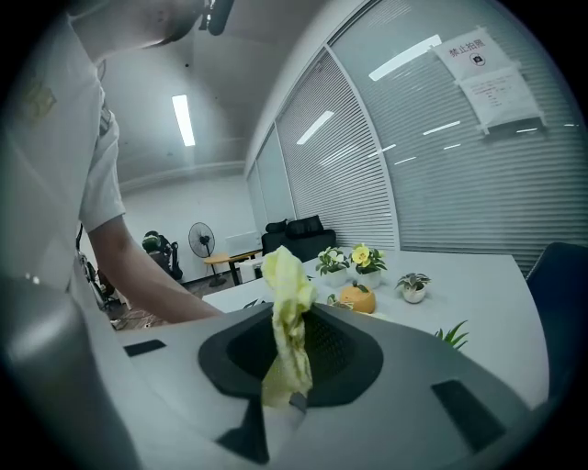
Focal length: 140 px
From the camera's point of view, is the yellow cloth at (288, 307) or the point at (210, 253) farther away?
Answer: The point at (210, 253).
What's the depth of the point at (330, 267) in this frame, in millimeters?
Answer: 486 mm.
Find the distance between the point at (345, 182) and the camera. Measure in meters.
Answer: 0.915 m.
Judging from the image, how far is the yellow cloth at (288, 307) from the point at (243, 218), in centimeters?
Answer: 365.3 cm.
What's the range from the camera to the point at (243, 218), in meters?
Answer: 3.494 m.
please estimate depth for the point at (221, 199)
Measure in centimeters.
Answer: 326.0 cm.
